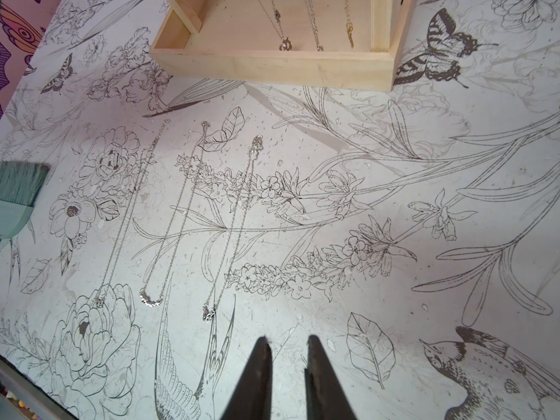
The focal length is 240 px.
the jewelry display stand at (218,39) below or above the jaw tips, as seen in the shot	above
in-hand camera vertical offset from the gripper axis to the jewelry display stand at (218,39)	up by 13.6 cm
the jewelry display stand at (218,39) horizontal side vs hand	left
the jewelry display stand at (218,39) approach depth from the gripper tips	33.3 cm
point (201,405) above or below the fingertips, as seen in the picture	below
